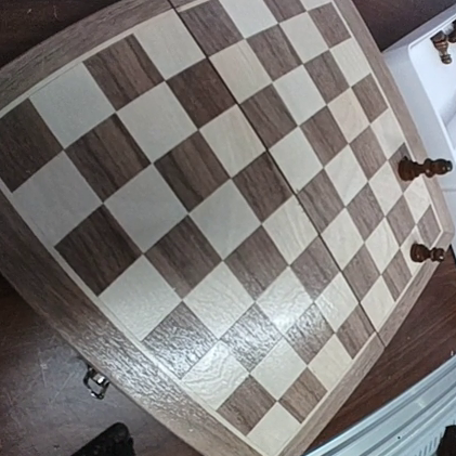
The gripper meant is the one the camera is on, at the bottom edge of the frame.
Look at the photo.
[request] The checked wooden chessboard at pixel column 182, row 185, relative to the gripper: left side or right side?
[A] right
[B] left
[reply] B
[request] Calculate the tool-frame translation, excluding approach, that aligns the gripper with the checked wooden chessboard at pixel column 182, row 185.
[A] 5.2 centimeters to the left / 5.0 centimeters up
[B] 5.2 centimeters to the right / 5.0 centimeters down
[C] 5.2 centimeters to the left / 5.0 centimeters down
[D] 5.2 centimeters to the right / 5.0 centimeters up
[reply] A
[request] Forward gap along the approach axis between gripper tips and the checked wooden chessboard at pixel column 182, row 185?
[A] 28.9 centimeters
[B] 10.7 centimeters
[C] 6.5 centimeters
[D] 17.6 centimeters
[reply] B
